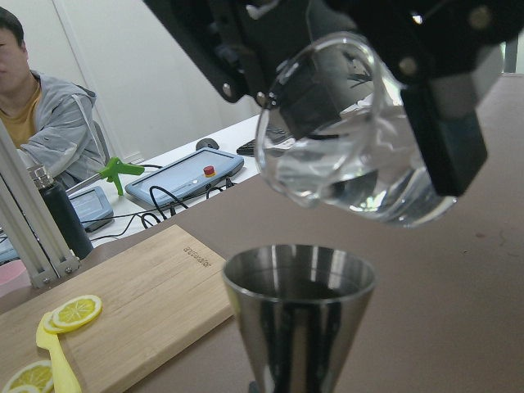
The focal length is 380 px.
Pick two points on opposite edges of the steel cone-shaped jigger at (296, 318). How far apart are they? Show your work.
Actual size ≈ 3.6 cm
Endpoints: (236, 318), (363, 318)
Apparent size = 363 - 236 = 127 px
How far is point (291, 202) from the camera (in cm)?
65.5
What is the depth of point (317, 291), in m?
0.134
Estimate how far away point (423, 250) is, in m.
0.478
